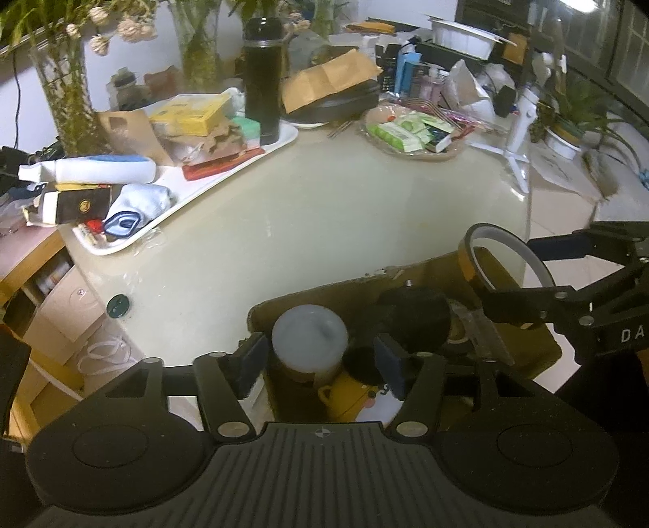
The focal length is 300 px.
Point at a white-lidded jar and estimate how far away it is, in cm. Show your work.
Position in the image: (310, 341)
Edge pixels: (272, 329), (342, 357)
Size in the image = √((342 - 272)² + (357 - 329)²) = 75 px
True size ≈ 5.2 cm
Depth = focal length · true size / size in the image = 300 · 5.2 / 75 = 20.8 cm
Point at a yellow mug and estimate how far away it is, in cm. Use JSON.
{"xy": [350, 396], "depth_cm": 19.6}
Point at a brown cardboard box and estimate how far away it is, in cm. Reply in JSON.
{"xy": [324, 293], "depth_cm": 22.7}
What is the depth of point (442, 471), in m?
0.046
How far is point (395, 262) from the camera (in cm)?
35.2
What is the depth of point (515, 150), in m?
0.534
